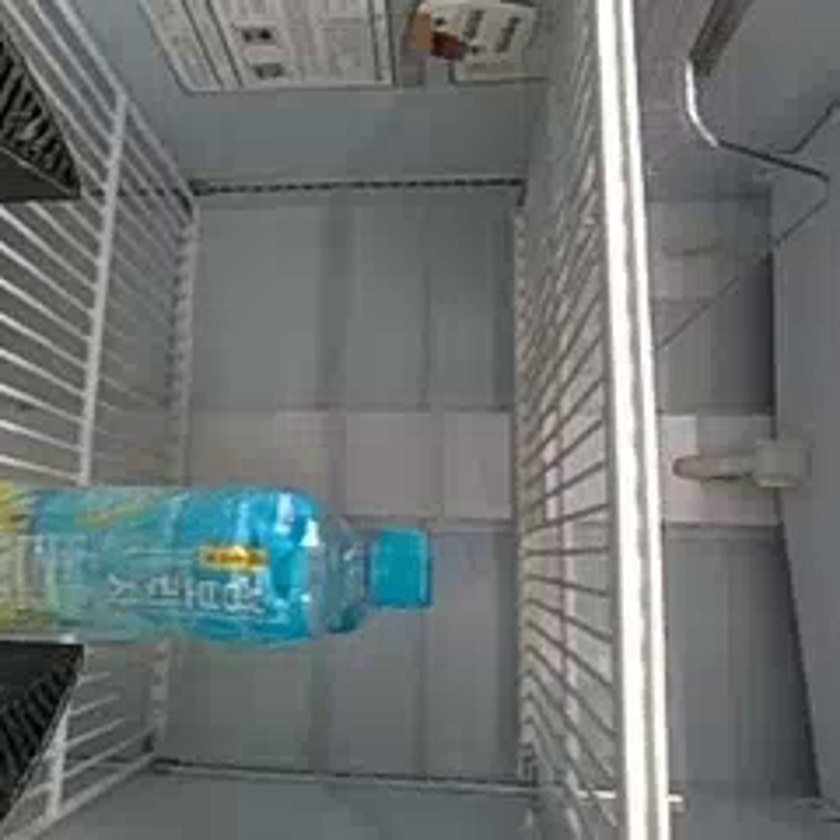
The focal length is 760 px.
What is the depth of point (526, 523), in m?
0.56
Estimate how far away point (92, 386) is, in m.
0.46
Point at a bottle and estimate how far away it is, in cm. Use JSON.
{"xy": [106, 565], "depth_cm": 29.1}
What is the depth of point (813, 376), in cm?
52.1
